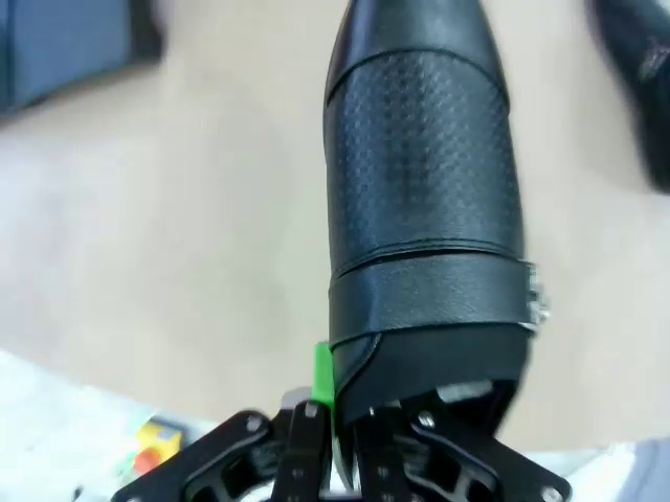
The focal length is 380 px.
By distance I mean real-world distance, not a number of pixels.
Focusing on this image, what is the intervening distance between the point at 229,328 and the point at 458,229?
12.29 inches

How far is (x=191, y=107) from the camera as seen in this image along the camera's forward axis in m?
0.341

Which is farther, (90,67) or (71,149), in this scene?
(71,149)

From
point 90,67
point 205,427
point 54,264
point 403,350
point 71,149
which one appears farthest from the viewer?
point 205,427

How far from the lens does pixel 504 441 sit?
331 mm

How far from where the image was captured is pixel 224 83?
33.1 centimetres

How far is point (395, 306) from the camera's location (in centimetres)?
9.8

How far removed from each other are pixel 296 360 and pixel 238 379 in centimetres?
7.1

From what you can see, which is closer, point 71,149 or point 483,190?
point 483,190

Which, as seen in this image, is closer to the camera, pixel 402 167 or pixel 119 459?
pixel 402 167

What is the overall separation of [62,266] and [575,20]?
648mm

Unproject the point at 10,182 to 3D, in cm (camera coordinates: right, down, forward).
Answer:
(-48.2, -11.4, 40.7)

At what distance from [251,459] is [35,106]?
0.564 meters

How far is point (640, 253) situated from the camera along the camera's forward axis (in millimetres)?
282

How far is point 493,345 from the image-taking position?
0.094m

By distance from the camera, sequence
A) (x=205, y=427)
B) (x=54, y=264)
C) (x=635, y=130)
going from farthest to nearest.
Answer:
(x=205, y=427) > (x=54, y=264) > (x=635, y=130)

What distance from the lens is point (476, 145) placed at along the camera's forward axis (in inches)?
3.99

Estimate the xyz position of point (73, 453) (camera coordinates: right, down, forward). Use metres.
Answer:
(-0.534, 0.397, 0.570)

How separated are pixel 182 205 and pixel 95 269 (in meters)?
0.152

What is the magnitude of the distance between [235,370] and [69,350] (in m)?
0.265

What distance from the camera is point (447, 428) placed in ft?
0.294

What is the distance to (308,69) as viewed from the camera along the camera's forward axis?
1.036 feet

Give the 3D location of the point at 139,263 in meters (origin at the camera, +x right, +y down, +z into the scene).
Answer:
(-0.213, 0.004, 0.376)
